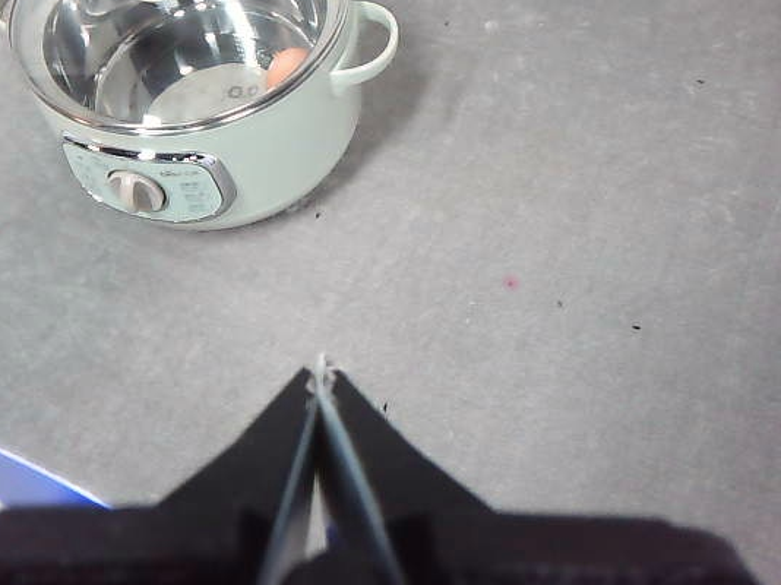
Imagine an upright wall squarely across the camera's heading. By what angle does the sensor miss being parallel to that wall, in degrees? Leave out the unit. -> 65
